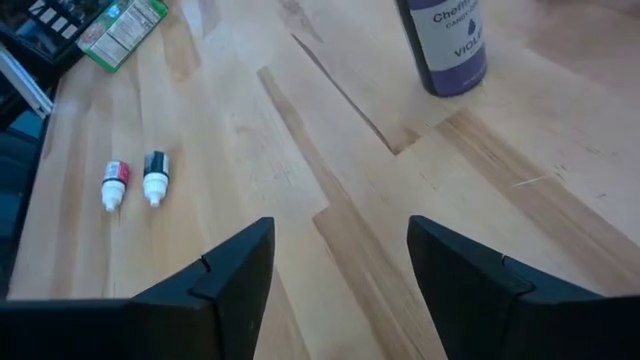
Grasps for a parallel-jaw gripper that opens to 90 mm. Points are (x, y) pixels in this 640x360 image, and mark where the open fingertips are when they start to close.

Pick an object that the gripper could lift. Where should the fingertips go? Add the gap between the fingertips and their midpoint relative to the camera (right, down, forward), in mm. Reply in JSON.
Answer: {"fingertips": [[141, 190], [184, 171]], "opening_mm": 50, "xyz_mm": [-126, 2, 263]}

